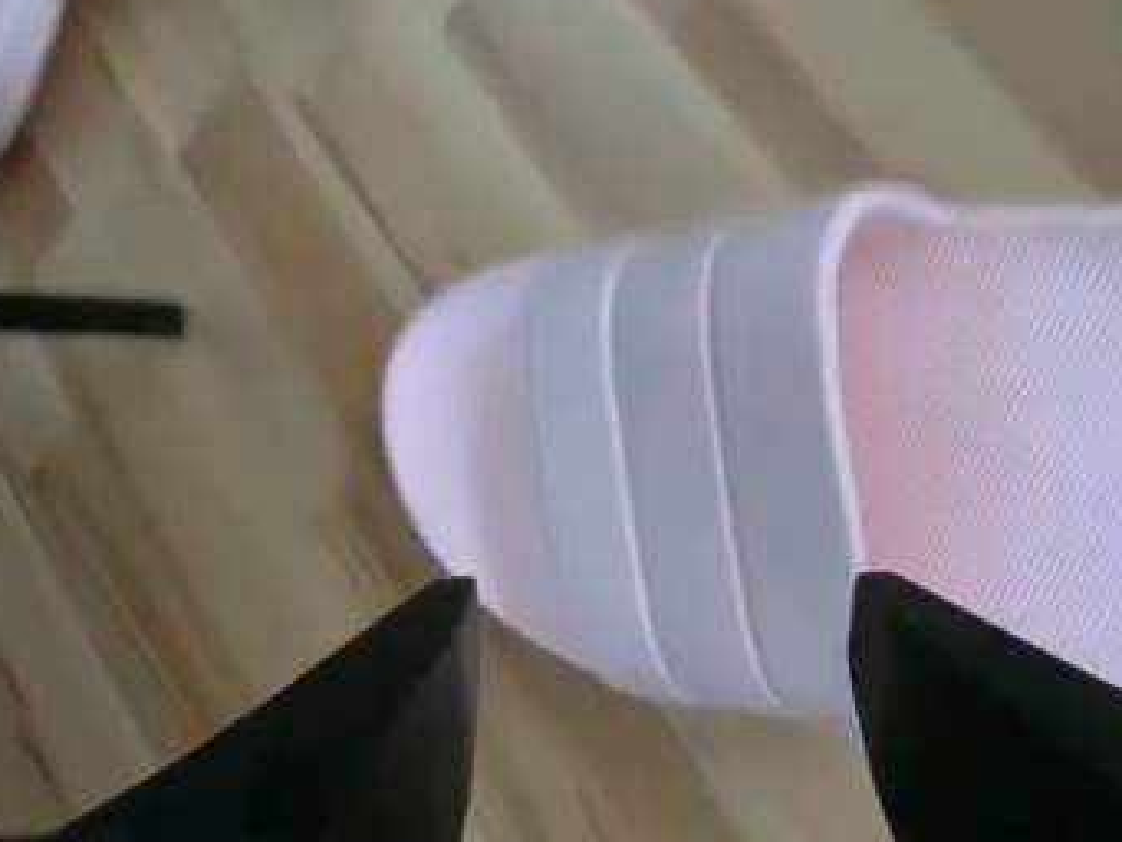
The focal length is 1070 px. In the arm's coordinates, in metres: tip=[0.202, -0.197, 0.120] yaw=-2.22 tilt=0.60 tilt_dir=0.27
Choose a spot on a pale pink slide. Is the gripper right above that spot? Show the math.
Pale pink slide: at (1051, 435)
Going straight down, the gripper lands at: (938, 522)
Gap right in the picture ~ 0.022 m
Gap up in the picture ~ 0.019 m
Picture right, in the arm's axes = (cos(yaw), sin(yaw)) = (cos(-2.22), sin(-2.22)) = (-0.605, -0.797)
Picture up, in the arm's axes = (-sin(yaw), cos(yaw)) = (0.797, -0.605)
Move = gap right * picture right + gap up * picture up = 0.022 * (-0.605, -0.797) + 0.019 * (0.797, -0.605) = (0.002, -0.029) m
New position = tip + move = (0.202, -0.197) + (0.002, -0.029) = (0.204, -0.226) m
Distance to move = sqrt(0.002**2 + (-0.029)**2) = 0.029 m
Lined up (within 0.02 m)? 0.029 >= 0.02, so no
